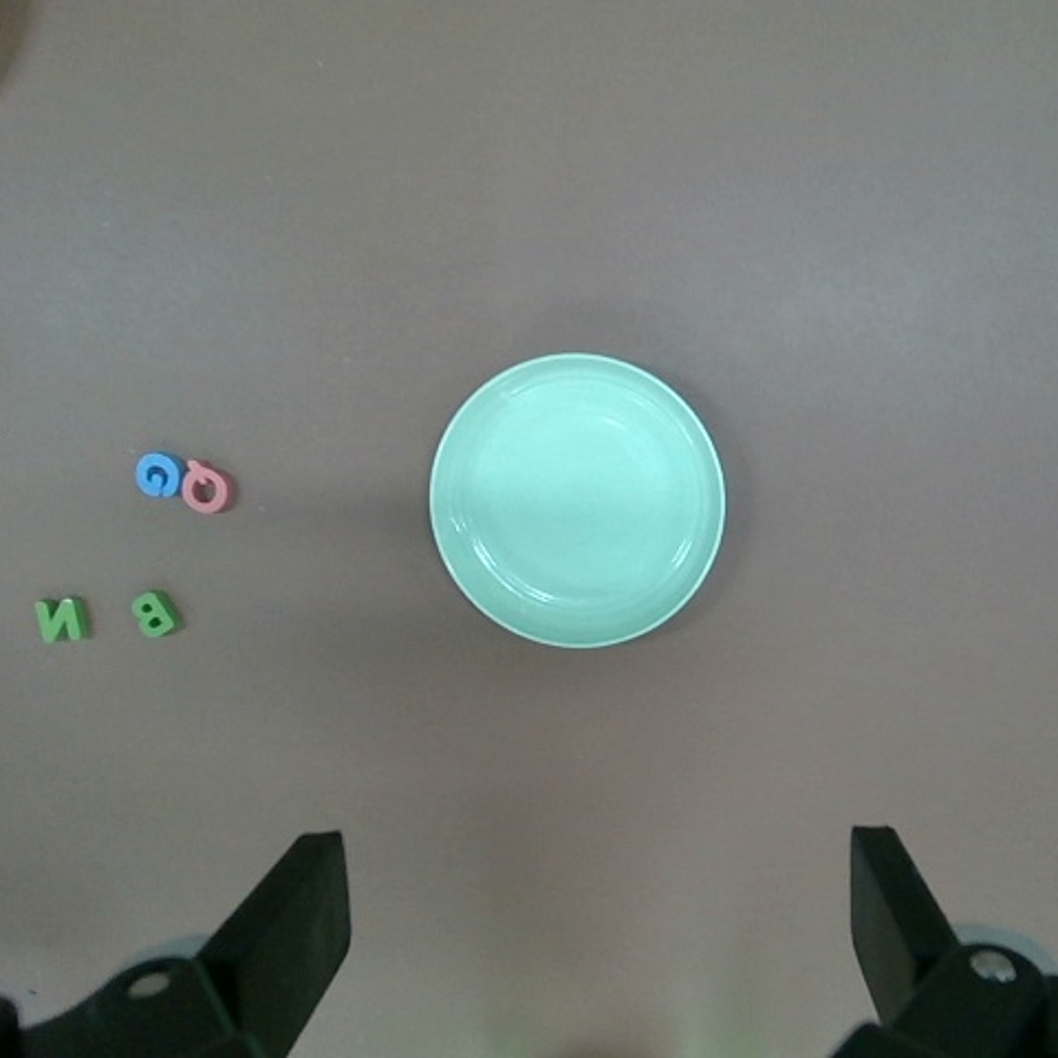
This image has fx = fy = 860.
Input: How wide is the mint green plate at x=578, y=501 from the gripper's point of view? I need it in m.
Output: 0.198 m
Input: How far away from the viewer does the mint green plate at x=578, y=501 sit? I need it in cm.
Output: 59.2 cm
